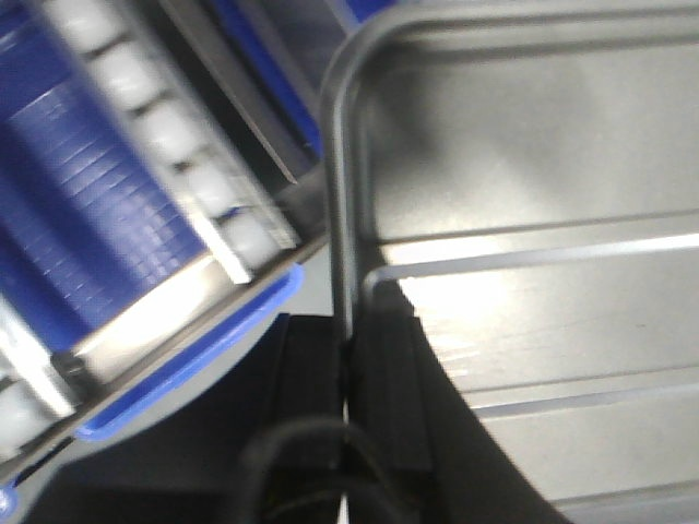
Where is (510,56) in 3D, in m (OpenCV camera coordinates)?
(0.038, -0.040, 0.119)

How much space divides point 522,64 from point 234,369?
90 mm

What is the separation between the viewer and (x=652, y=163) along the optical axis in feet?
0.44

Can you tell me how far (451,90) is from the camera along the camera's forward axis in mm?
121

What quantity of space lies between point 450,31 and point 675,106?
0.06 metres

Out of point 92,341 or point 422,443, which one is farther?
point 92,341

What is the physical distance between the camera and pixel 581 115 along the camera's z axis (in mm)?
128

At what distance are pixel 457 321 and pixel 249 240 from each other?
16.6 cm

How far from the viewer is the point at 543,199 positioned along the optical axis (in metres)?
0.13

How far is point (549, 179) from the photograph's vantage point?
132 mm

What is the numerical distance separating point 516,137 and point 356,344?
64 mm

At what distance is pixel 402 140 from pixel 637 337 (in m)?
0.09

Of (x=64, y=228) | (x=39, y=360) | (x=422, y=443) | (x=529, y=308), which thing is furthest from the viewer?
(x=64, y=228)

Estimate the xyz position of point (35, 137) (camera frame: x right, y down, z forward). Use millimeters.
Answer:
(-396, -132, 713)

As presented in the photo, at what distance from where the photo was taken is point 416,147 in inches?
4.95

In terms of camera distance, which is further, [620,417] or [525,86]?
[620,417]

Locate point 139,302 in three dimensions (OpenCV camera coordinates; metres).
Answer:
(-0.107, 0.036, 0.292)

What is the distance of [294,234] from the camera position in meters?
0.30

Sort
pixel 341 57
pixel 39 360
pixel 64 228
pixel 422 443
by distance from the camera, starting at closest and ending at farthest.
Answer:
pixel 422 443 → pixel 341 57 → pixel 39 360 → pixel 64 228

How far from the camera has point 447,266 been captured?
0.451 feet

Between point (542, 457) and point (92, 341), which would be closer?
point (542, 457)

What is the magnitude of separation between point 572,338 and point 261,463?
113mm

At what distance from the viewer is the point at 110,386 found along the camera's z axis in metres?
0.29
